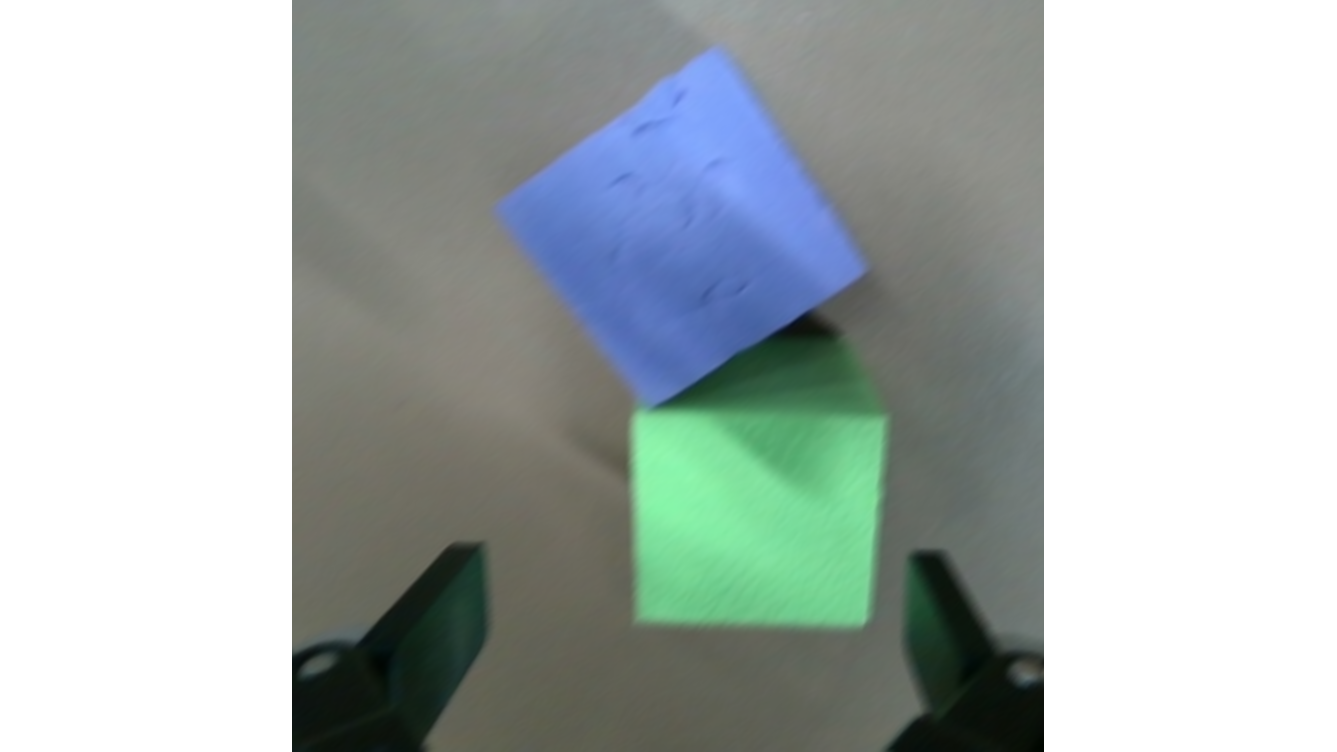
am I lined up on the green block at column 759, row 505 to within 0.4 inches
Nope
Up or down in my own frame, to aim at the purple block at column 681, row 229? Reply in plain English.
Up in the wrist-cam view.
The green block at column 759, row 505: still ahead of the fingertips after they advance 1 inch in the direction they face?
Nope
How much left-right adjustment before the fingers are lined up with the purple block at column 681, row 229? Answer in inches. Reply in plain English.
Should be 0.1 inches left.
